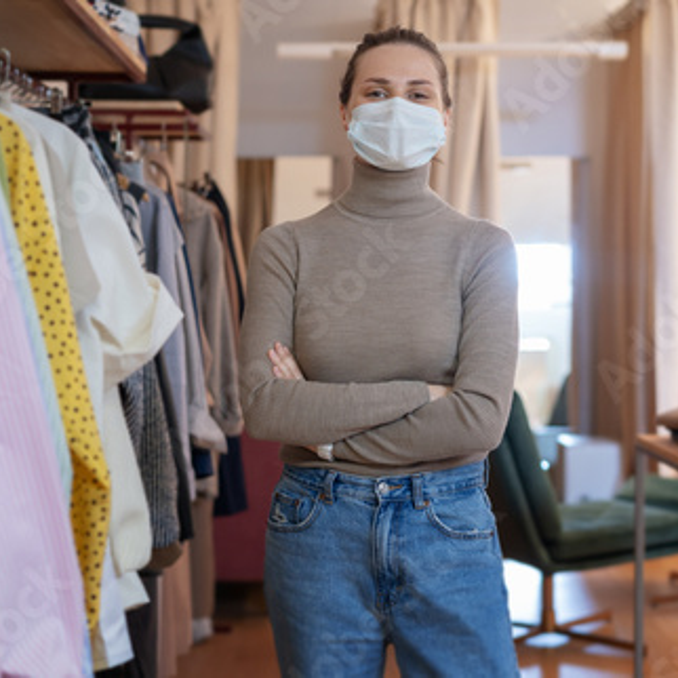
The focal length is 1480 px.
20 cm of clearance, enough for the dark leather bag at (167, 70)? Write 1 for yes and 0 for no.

0

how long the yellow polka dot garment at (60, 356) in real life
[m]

Roughly 0.660 m.

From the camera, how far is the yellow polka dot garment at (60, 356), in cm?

189.0 cm.

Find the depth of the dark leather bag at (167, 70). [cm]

Around 338.5 cm.

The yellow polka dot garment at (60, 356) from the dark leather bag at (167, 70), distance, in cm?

~162.5 cm

